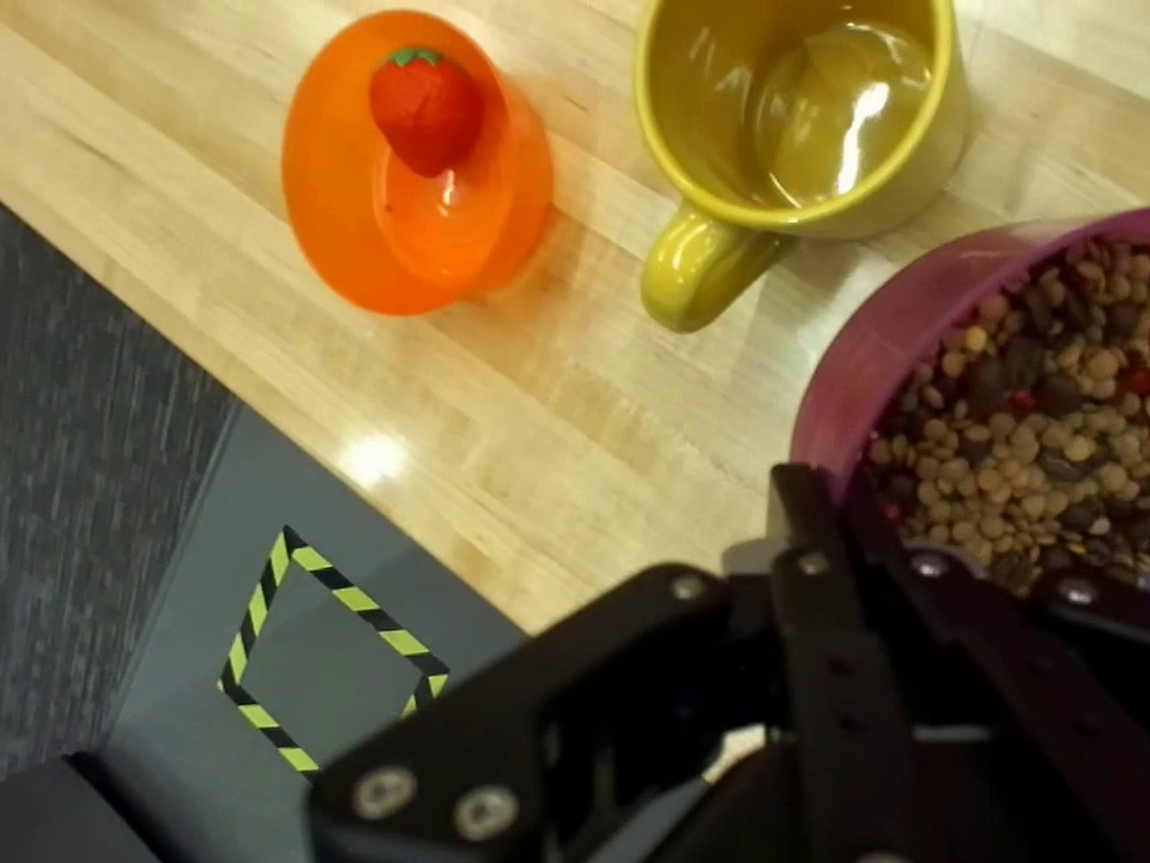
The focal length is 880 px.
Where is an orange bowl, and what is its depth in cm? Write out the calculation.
Pixel: (328, 180)
Endpoints: (285, 197), (540, 121)
Apparent size = sqrt((540 - 285)**2 + (197 - 121)**2) = 266 px
Actual size ~ 11.8 cm
Depth = focal length * actual size / apparent size = 880 * 11.8 / 266 = 39.0 cm
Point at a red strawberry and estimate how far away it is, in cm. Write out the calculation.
Pixel: (427, 114)
Endpoints: (389, 146), (465, 69)
Apparent size = sqrt((465 - 389)**2 + (146 - 69)**2) = 108 px
Actual size ~ 4.4 cm
Depth = focal length * actual size / apparent size = 880 * 4.4 / 108 = 35.9 cm
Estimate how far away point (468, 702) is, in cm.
9.5
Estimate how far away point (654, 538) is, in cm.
38.2
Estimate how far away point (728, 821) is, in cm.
8.3
